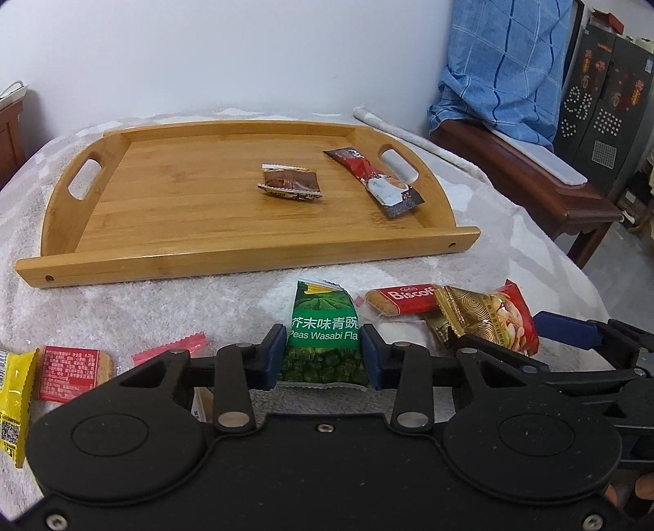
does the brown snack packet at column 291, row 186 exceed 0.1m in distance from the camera yep
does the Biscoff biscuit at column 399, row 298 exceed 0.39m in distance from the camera nope
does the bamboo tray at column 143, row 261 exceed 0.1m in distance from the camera yep
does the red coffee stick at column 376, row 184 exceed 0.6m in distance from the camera nope
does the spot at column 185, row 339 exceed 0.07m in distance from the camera yep
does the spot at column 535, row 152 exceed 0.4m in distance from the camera yep
